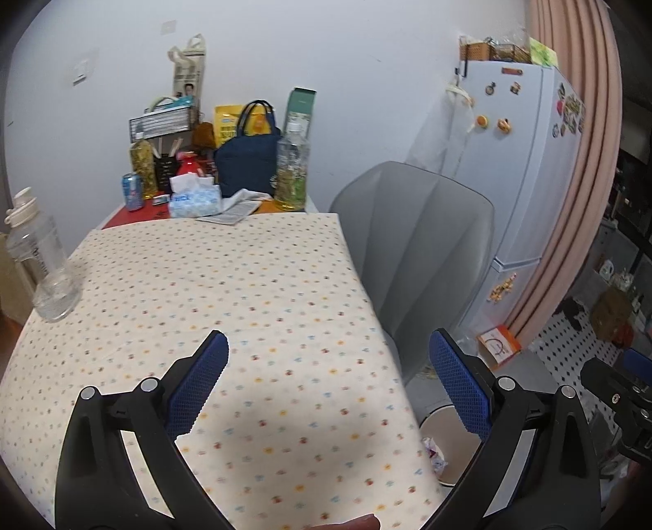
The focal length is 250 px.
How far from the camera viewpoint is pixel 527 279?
3.410ft

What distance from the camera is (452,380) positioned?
0.08 m

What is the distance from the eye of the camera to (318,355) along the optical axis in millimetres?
304

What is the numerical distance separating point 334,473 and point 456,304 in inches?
16.66

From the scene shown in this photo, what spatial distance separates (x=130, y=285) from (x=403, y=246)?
650mm

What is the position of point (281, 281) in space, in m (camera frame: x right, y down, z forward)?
(-0.074, 0.028, 0.416)

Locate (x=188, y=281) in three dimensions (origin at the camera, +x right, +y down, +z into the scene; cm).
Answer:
(-23.2, 2.9, 38.3)

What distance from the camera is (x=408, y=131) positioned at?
3.332ft

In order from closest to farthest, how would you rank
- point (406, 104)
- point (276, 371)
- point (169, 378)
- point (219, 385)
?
point (169, 378), point (219, 385), point (276, 371), point (406, 104)

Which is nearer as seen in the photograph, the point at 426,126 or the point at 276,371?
the point at 276,371

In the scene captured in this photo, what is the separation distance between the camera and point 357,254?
0.74m

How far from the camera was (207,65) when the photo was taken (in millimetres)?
662

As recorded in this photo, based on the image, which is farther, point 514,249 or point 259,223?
point 514,249

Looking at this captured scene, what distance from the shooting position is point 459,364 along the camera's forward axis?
0.264 ft

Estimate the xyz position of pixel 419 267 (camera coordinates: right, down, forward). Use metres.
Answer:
(0.243, 0.007, 0.623)

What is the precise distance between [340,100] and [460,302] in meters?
0.88

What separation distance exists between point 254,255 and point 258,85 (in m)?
0.75

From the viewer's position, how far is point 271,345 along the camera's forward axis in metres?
0.31

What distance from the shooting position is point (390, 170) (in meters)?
0.69

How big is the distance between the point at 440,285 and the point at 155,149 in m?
1.00

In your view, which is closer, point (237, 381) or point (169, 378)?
point (169, 378)

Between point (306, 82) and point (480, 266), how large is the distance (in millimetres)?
895

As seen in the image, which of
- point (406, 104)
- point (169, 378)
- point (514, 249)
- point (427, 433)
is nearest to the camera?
point (169, 378)
